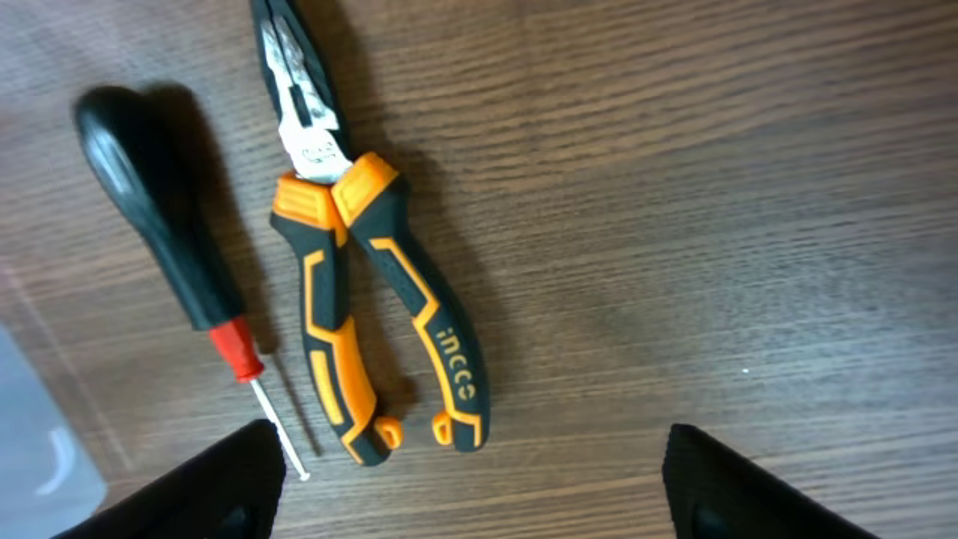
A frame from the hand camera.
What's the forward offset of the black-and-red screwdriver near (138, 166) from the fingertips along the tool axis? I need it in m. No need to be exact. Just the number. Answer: 0.06
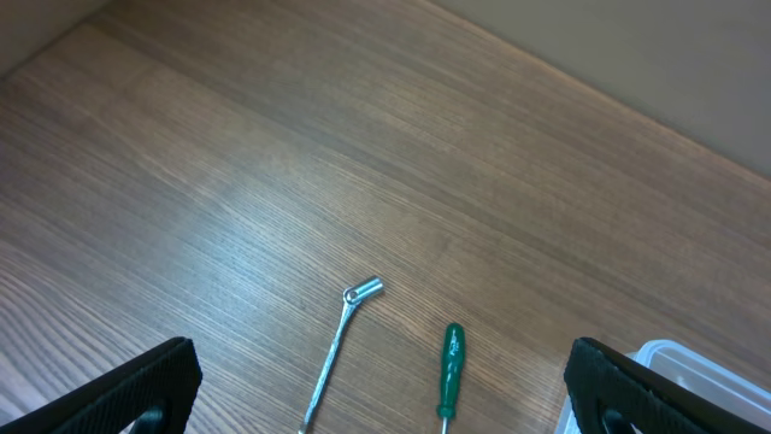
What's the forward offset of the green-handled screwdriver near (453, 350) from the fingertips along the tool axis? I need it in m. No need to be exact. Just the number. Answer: 0.18
